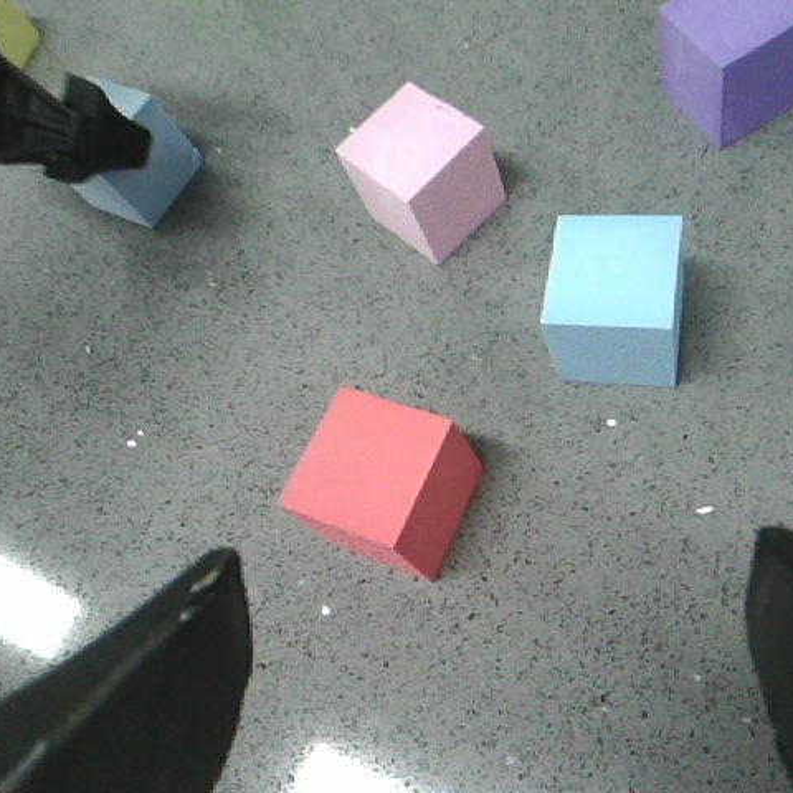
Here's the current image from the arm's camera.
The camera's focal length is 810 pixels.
Input: How far ahead, along the approach direction, is the purple cube at <736, 56> from the gripper fingers? Answer in centimetres.
Output: Close to 35 centimeters.
Input: In image terms, is the purple cube at <736, 56> left of the end effector? Yes or no?
Output: No
